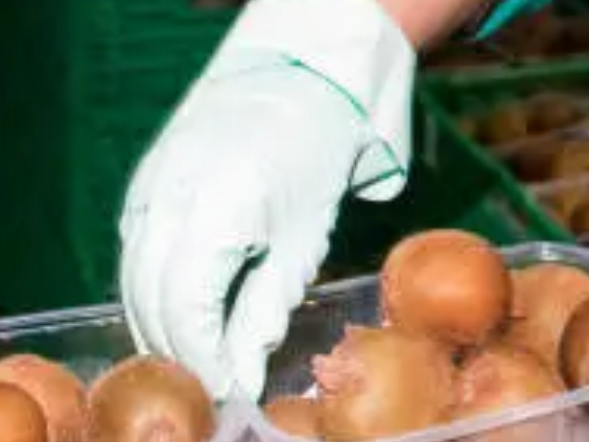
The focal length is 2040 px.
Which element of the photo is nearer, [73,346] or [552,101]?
[73,346]

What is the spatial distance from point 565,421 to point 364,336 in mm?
116

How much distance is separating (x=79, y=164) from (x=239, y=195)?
224 centimetres

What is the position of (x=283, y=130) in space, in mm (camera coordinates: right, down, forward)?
(-6, -54, 1218)

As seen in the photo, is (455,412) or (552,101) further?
(552,101)

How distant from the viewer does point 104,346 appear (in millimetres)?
1205

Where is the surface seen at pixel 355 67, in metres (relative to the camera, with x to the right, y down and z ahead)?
(0.04, -0.10, 1.28)

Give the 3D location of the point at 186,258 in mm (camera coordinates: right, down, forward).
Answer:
(-60, 21, 1170)

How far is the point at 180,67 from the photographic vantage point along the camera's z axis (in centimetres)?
340

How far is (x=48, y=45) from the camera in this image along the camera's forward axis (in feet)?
11.6

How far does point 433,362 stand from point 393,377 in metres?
0.04

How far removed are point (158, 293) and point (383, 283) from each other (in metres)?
0.13

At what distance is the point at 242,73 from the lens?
1.28 metres

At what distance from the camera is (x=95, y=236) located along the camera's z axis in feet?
11.2

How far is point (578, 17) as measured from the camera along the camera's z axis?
12.0 feet

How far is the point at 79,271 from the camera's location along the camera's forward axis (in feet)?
11.2

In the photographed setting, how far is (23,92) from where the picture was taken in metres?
3.77

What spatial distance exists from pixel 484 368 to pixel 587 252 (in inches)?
6.8

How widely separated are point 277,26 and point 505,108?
199cm

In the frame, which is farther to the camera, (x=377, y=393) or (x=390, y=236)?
(x=390, y=236)

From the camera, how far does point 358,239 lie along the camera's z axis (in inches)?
131
